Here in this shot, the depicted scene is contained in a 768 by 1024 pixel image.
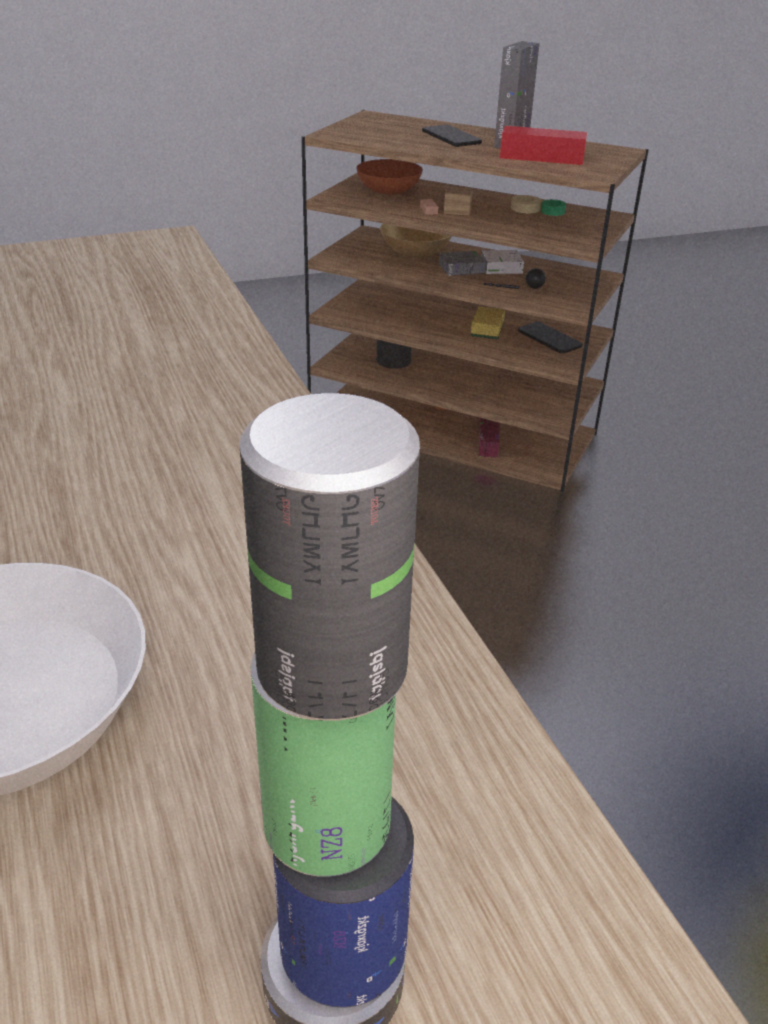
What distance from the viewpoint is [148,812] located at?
66.4cm

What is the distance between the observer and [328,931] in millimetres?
474

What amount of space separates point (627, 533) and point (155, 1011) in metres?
1.59

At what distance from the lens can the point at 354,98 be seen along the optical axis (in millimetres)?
2855

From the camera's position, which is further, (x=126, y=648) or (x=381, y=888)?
(x=126, y=648)

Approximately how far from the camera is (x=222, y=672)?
777 mm

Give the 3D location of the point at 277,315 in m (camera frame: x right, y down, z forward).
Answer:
(-0.325, -0.599, 2.848)

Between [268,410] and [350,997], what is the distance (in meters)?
0.34

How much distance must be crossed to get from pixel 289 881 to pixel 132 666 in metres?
0.32

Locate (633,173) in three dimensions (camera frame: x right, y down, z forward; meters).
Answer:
(0.888, -1.204, 3.324)

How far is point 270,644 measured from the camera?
372 millimetres

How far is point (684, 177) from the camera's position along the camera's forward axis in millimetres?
3404

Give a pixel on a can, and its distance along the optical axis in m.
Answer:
[330, 551], 0.332 m

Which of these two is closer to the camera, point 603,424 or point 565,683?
point 565,683

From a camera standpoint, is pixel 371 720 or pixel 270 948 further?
pixel 270 948

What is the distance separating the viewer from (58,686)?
2.476 feet

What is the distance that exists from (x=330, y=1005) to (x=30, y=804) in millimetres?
276

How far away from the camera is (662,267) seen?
10.684ft
